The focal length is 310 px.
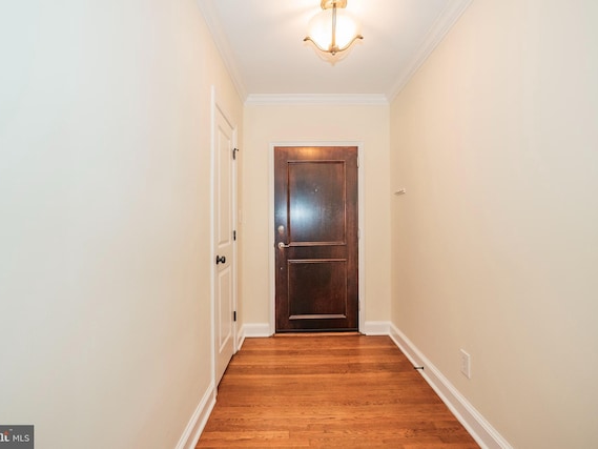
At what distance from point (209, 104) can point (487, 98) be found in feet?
5.20

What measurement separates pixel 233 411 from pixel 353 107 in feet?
9.59

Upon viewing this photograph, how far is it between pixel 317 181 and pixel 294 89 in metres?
0.93

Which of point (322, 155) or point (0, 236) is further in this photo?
point (322, 155)

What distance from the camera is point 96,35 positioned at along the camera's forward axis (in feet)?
2.87

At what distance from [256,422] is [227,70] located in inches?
98.4

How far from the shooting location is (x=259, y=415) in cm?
187

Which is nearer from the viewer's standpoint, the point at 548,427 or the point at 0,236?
the point at 0,236

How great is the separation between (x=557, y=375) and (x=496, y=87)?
1.28 metres

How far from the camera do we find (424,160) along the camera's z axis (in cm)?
239

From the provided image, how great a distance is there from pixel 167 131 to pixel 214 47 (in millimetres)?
1103

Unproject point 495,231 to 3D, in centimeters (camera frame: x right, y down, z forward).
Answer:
(97, 4, 152)

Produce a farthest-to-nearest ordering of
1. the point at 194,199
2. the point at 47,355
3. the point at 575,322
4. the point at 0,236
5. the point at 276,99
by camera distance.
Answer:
1. the point at 276,99
2. the point at 194,199
3. the point at 575,322
4. the point at 47,355
5. the point at 0,236

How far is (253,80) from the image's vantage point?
9.40 feet

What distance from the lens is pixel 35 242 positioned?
26.6 inches

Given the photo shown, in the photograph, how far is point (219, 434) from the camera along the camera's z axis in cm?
170

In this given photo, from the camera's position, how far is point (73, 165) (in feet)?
2.57

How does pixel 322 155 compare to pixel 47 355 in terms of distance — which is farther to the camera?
pixel 322 155

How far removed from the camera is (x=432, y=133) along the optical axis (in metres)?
2.24

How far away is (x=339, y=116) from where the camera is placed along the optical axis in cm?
327

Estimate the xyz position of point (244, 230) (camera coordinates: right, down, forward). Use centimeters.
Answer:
(-57, 6, 321)

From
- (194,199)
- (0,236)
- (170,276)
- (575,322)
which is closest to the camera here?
(0,236)

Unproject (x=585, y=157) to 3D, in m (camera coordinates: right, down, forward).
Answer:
(0.96, -0.23, 1.04)
